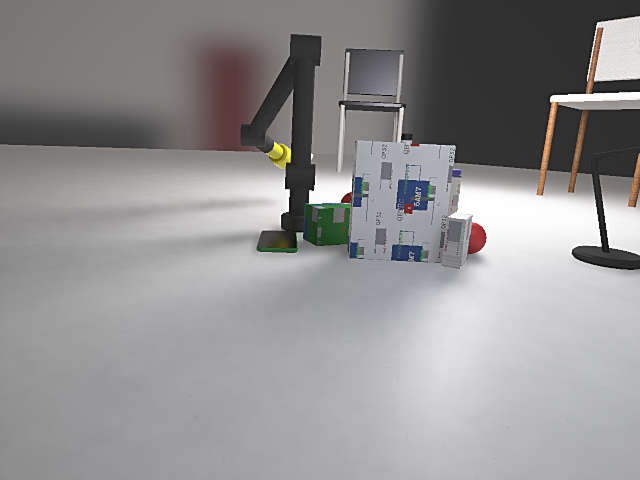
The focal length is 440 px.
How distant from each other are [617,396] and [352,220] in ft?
1.524

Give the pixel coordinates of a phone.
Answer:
[277,241]

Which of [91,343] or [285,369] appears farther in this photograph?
[91,343]

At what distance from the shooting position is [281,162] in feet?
4.233

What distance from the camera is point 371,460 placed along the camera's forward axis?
0.934 ft

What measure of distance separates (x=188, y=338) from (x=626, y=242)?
1.077 meters

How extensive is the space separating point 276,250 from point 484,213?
0.876m

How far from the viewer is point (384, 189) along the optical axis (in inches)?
29.43

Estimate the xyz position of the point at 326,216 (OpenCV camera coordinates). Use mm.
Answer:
(13, -46, 845)

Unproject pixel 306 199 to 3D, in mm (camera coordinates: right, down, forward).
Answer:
(-30, -90, 972)

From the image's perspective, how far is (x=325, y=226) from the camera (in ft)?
2.784

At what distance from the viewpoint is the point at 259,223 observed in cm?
104.4

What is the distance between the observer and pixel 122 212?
3.571 ft

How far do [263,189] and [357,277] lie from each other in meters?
1.125

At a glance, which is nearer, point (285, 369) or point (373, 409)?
point (373, 409)

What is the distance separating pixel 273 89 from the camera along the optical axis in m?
1.023

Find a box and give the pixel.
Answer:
(457, 240)

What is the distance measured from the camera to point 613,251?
34.04 inches

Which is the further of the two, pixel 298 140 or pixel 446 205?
pixel 298 140
